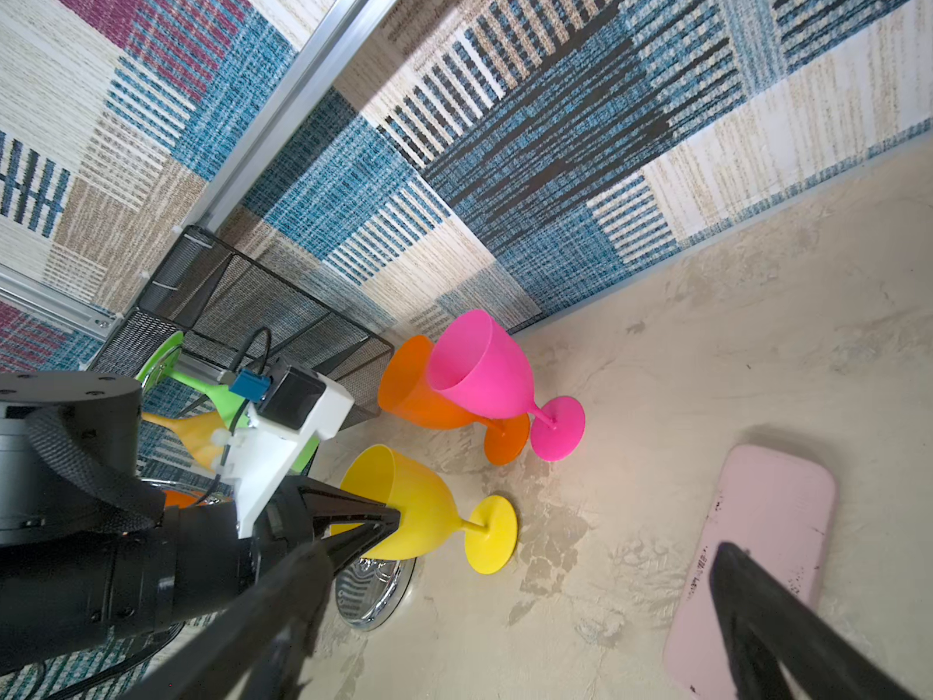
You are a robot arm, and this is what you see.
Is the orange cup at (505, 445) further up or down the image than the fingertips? up
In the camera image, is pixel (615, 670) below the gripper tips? yes
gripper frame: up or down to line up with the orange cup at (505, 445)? down
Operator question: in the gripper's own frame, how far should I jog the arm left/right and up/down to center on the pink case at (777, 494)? 18.0 cm right, 12.1 cm down
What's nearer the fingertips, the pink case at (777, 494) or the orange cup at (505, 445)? the pink case
